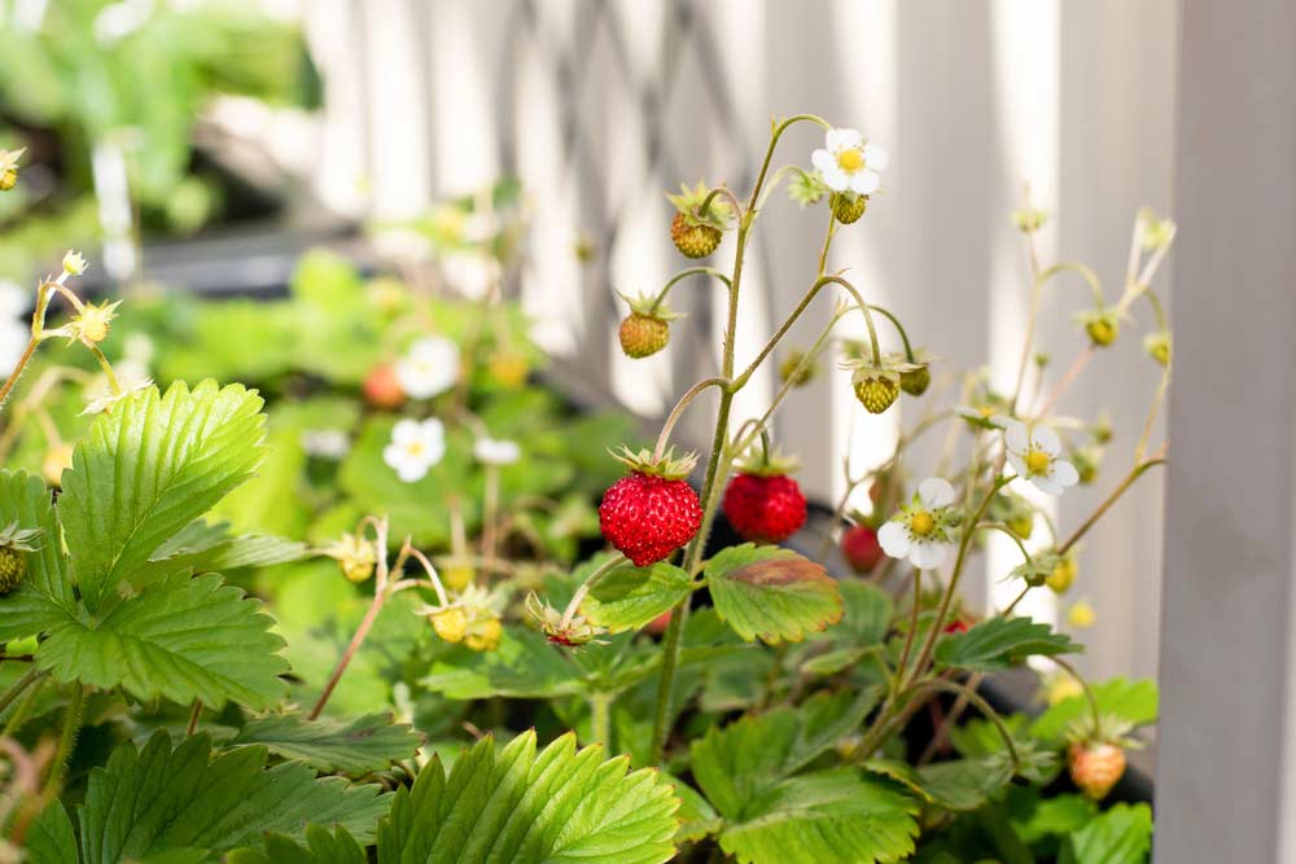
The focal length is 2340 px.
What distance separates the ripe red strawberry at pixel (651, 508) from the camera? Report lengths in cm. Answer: 34.8 centimeters
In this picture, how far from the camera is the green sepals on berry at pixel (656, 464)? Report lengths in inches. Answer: 13.9 inches
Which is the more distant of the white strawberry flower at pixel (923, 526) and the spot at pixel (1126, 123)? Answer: the spot at pixel (1126, 123)
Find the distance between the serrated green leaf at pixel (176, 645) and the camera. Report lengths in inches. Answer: 13.4 inches
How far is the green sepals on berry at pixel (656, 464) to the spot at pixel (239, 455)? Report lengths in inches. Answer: 2.5 inches
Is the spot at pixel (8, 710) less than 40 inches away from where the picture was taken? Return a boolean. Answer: true
